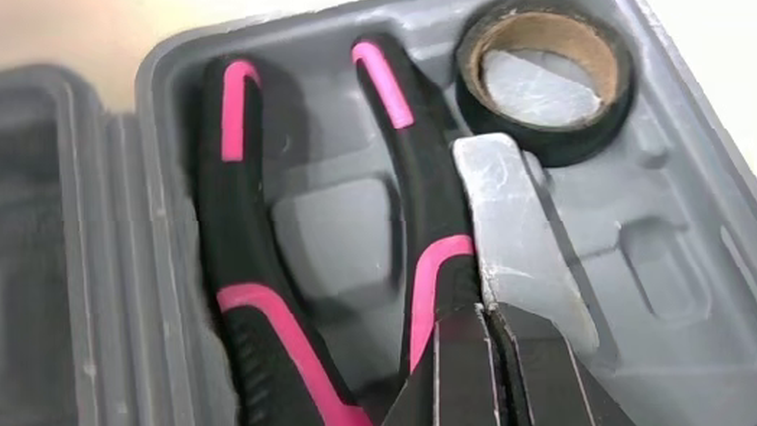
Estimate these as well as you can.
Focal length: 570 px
Q1. I'd like to know the width of the black tape roll at pixel 546,81. Say it as you would aloud.
A1. Four centimetres.

Q2. Estimate depth: the black tape roll at pixel 546,81. Say it as you would aloud.
A2. Thirteen centimetres.

